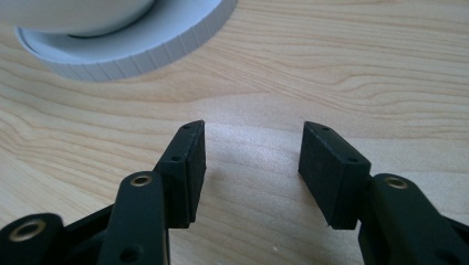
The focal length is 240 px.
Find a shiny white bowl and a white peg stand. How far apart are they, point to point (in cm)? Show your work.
Shiny white bowl: at (79, 18), depth ≈ 12.3 cm
White peg stand: at (114, 56), depth ≈ 14.1 cm
Gap across the image ≈ 1.7 cm
Depth gap = 14.1 − 12.3 = 1.8 cm
Total distance = √(gap across the image² + depth gap²) = √(1.7² + 1.8²) = 2.5 cm
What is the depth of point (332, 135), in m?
0.082
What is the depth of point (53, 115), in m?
0.145
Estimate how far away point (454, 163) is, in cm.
10.2
